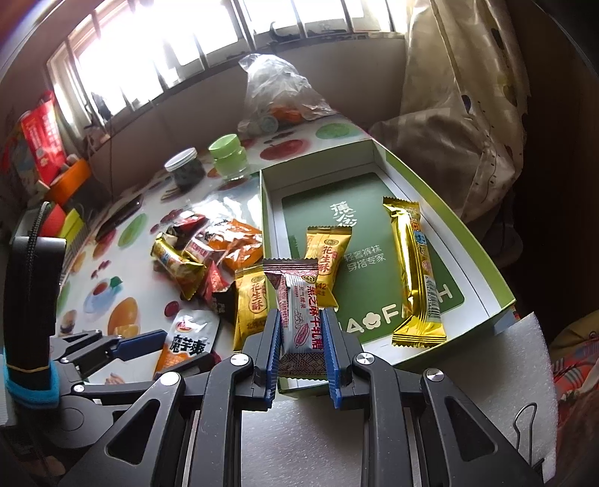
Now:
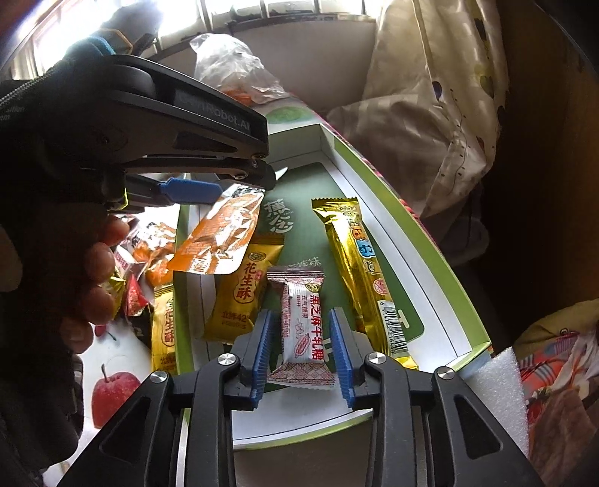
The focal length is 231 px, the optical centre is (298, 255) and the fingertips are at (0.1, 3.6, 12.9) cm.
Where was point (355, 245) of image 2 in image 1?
[413, 234]
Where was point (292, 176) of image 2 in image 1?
[350, 184]
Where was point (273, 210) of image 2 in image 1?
[338, 210]
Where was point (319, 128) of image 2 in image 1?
[371, 143]
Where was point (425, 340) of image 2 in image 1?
[464, 308]
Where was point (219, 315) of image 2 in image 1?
[304, 285]
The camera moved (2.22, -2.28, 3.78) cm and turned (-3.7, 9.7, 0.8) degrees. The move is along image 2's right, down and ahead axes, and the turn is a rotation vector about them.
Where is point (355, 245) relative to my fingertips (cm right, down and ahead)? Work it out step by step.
Same point in image 1: (413, 234)
Lens distortion: too large to triangulate
Depth: about 13.2 cm
Right of the camera = (x - centre x) * depth / focal length = (355 - 298) * 13.2 / 231 = 3.3 cm
Down from the camera = (y - centre y) * depth / focal length = (245 - 255) * 13.2 / 231 = -0.6 cm
From the fingertips = (right, down, depth) - fingertips = (3.3, -0.6, 13.2) - (0.1, 3.6, 12.9) = (3.2, -4.2, 0.3) cm
Between the fingers? no
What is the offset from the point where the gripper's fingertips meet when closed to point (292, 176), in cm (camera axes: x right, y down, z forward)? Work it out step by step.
Same point in image 1: (350, 184)
Lens distortion: too large to triangulate
Depth: about 21.8 cm
Right of the camera: about -0.6 cm
Down from the camera: about -7.7 cm
From the fingertips = (right, down, depth) - fingertips = (-0.6, -7.7, 21.8) - (0.1, 3.6, 12.9) = (-0.7, -11.3, 8.9) cm
Between the fingers? no
